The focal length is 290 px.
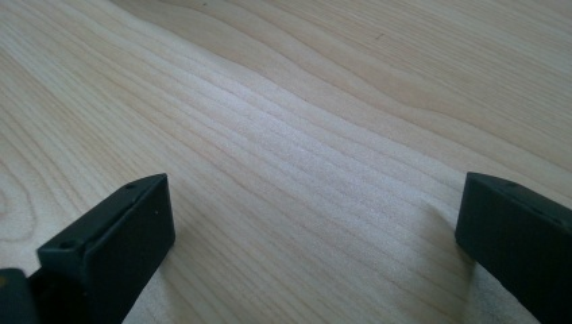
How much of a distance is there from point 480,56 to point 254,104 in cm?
10.6

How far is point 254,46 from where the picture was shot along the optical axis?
0.137m

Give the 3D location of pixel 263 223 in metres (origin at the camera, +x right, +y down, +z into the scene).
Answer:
(-0.007, 0.021, 0.100)

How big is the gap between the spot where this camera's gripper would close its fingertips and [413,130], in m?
0.046

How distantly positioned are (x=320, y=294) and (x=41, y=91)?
14.2 cm

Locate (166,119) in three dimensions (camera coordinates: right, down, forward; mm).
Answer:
(-48, -17, 119)

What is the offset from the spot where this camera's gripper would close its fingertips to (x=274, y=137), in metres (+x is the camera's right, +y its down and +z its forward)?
(-0.013, -0.016, 0.003)

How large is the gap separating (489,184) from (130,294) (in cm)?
8.6

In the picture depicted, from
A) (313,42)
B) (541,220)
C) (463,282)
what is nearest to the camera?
(541,220)

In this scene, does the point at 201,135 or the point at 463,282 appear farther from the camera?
the point at 201,135

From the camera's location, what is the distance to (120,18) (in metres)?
0.147

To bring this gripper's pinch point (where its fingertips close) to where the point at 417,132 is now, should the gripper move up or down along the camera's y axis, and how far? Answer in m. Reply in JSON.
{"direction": "up", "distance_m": 0.018}

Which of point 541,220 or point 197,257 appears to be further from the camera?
point 197,257

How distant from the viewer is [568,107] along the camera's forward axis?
120 millimetres

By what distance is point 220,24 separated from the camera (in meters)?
0.144

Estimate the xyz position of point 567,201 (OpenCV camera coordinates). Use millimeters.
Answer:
(99, 14, 102)

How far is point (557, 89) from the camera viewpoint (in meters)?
0.124

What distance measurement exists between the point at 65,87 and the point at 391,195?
0.143 m

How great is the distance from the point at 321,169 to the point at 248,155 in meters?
0.028

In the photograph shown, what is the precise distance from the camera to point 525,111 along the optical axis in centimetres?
12.0

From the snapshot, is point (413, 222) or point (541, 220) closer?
point (541, 220)

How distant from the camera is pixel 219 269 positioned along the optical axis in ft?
0.308

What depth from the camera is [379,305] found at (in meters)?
0.089

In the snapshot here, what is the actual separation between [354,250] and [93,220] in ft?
0.242

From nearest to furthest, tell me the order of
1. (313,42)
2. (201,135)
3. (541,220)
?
(541,220)
(201,135)
(313,42)

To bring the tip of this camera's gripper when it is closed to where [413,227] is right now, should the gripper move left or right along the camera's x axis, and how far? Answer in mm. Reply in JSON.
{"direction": "right", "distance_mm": 35}

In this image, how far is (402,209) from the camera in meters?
0.102
